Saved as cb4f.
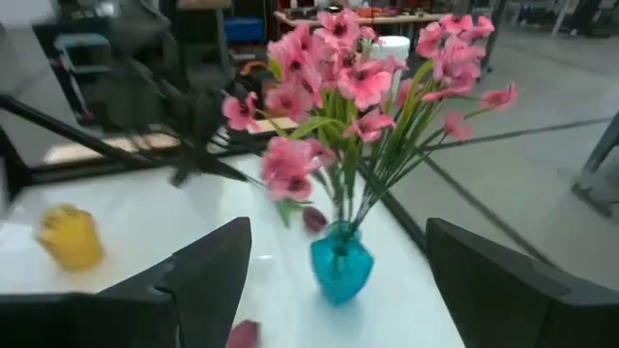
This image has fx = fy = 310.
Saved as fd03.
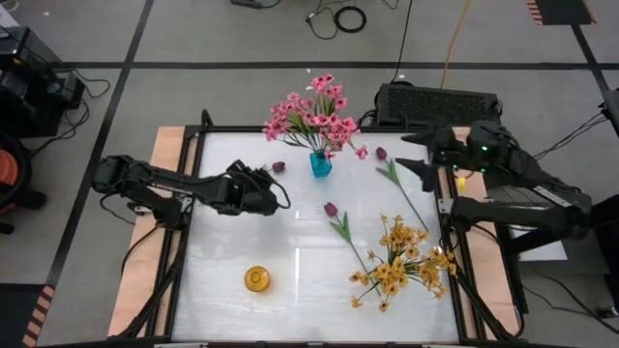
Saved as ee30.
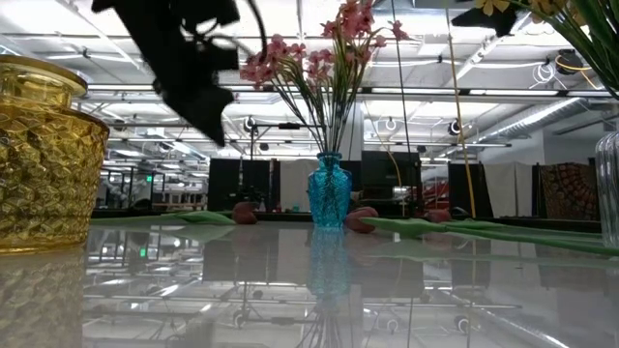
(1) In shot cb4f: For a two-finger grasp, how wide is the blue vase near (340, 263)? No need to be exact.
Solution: That'd be about 8 centimetres.
